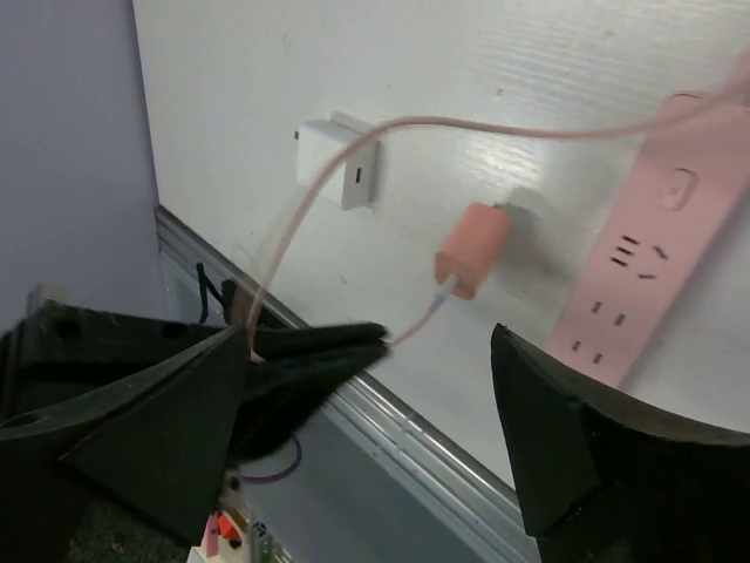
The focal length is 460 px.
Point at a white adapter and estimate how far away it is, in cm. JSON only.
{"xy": [340, 174], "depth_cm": 34.2}
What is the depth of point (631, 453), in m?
0.06
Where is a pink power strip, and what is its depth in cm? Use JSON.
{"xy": [639, 282], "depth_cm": 22.4}
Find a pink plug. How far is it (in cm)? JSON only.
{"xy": [472, 265], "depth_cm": 25.5}
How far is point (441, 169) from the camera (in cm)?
31.5
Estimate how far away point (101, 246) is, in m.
0.66
